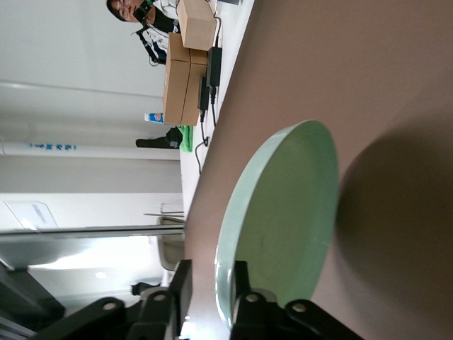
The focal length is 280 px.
<question>How far left or right, up or down, and forward or back must the fingertips move to reach the pale green plate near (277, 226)?
Options: 47 millimeters right, 19 millimeters up and 41 millimeters forward | 47 millimeters left, 19 millimeters up and 41 millimeters forward</question>
<answer>47 millimeters right, 19 millimeters up and 41 millimeters forward</answer>
